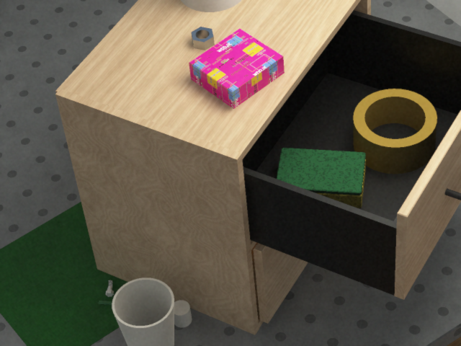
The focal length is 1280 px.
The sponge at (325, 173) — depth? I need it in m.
1.58
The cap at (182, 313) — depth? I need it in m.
1.67
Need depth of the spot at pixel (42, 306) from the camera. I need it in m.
1.73
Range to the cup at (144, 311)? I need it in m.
1.65
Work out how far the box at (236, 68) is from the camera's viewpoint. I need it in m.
1.49
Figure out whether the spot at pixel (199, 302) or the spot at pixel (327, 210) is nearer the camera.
spot at pixel (327, 210)
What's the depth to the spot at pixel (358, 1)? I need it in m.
1.61
